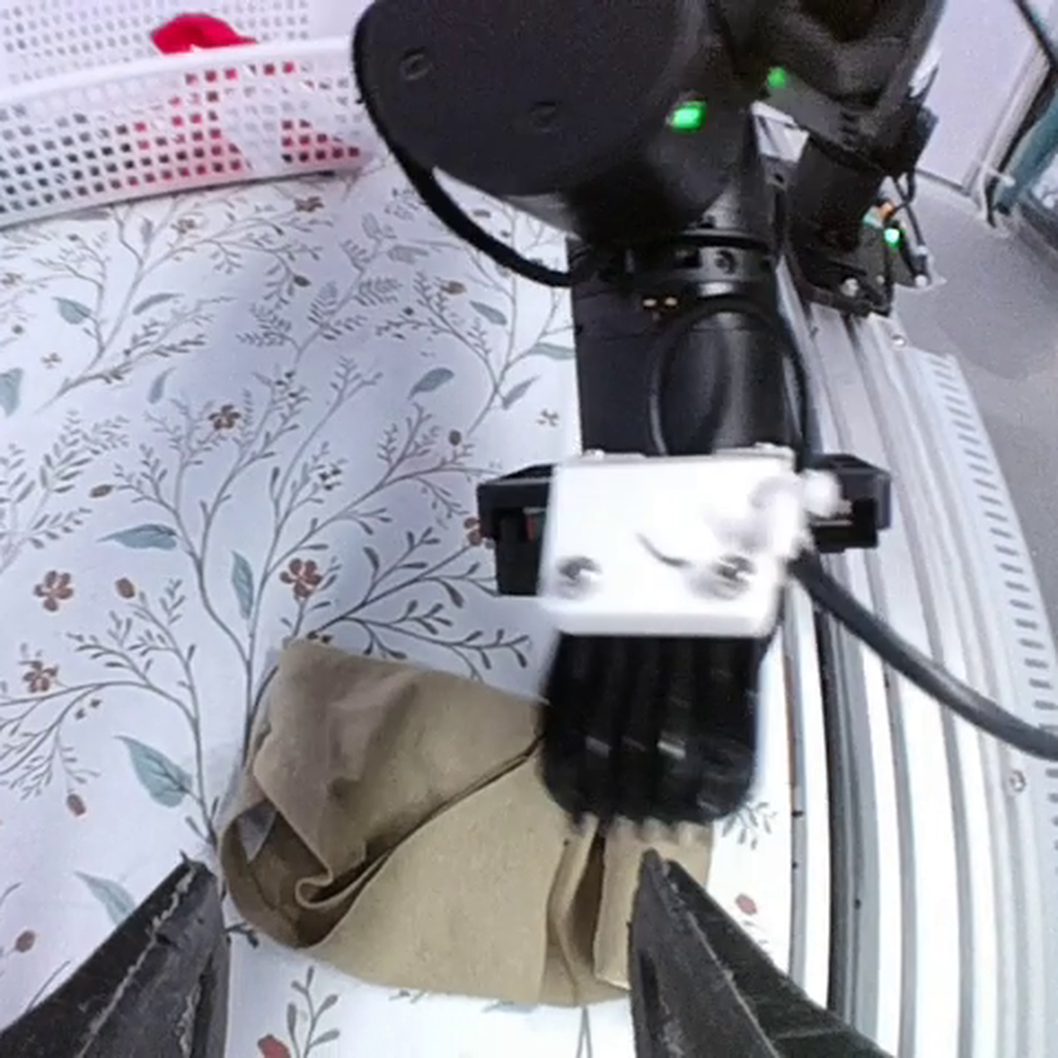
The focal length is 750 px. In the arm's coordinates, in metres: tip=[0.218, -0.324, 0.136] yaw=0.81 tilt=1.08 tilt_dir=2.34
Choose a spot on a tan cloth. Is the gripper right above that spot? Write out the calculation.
Tan cloth: at (400, 847)
Where the gripper would land: (396, 951)
Offset right in the picture: about 0.000 m
Offset up in the picture: about 0.030 m
Picture right, in the arm's axes = (cos(yaw), sin(yaw)) = (cos(0.81), sin(0.81)) = (0.689, 0.724)
Picture up, in the arm's axes = (-sin(yaw), cos(yaw)) = (-0.724, 0.689)
Move = offset right * picture right + offset up * picture up = 0.000 * (0.689, 0.724) + 0.030 * (-0.724, 0.689) = (-0.022, 0.021) m
New position = tip + move = (0.218, -0.324) + (-0.022, 0.021) = (0.196, -0.303) m
Distance to move = sqrt((-0.022)^2 + 0.021^2) = 0.030 m
Lined up (within 0.02 m)? 0.030 >= 0.02, so no
